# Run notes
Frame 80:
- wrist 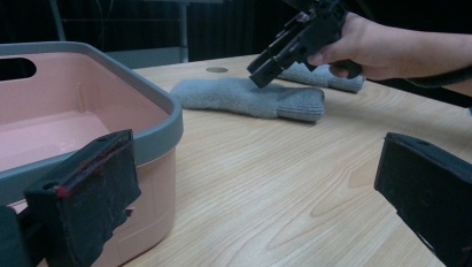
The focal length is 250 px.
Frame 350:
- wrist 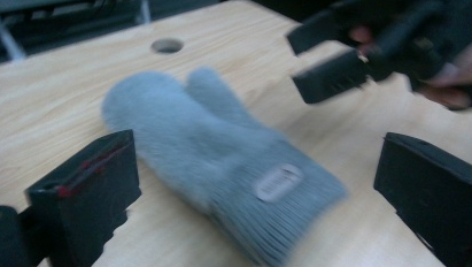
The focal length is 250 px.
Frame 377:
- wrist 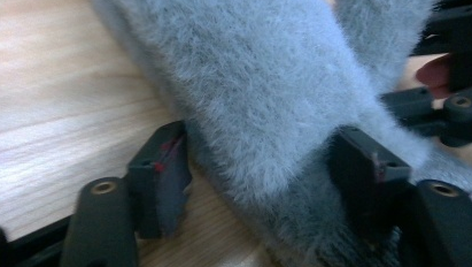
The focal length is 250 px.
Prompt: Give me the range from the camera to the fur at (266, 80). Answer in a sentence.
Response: I'd say 0.088 metres.

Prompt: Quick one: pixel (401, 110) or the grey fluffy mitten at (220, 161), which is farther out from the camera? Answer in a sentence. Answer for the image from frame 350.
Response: Pixel (401, 110) is more distant.

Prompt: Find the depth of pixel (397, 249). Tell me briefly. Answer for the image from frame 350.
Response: Roughly 0.205 metres.

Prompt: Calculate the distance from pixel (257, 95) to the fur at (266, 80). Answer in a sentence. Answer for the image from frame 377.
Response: My estimate is 0.010 metres.

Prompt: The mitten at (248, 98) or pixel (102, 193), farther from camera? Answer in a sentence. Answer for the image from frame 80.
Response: The mitten at (248, 98) is the more distant one.

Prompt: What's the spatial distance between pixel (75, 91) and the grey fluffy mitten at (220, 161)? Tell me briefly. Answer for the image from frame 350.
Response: Somewhere around 0.229 metres.

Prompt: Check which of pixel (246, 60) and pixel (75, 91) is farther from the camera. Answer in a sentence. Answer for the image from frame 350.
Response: The farther one is pixel (246, 60).

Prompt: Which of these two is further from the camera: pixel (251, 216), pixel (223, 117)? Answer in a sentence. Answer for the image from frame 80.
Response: It would be pixel (223, 117).

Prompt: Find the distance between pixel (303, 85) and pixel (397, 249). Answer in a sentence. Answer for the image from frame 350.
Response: The distance is about 0.161 metres.

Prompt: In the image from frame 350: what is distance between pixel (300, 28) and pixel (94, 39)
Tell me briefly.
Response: Around 0.334 metres.

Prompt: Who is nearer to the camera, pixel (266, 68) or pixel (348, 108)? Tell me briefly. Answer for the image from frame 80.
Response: Pixel (266, 68).

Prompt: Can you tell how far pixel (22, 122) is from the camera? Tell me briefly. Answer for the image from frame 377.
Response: Roughly 0.093 metres.

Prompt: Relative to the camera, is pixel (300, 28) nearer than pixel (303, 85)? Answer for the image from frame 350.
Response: No

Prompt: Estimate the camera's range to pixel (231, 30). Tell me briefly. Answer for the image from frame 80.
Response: Estimated at 1.945 metres.

